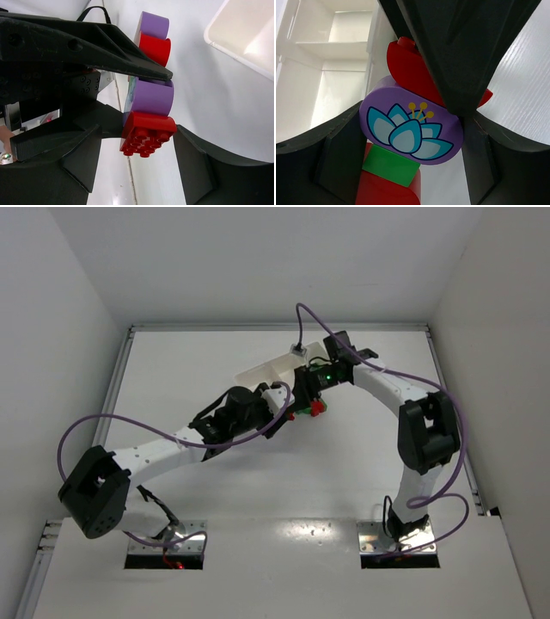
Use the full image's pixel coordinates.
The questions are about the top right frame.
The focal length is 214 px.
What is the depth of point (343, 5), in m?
0.350
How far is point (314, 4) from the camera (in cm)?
33.2
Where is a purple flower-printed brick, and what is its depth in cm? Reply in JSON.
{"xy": [410, 126], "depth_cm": 12.1}
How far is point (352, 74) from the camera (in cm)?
34.0
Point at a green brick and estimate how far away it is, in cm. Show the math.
Position in the image: (389, 164)
Edge pixels: (367, 156), (413, 176)
Span in pixels = sqrt((413 - 367)^2 + (176 - 156)^2) = 50 px
Physical span ≈ 3.1 cm
Depth = focal length * physical span / span in pixels = 214 * 3.1 / 50 = 13.3 cm
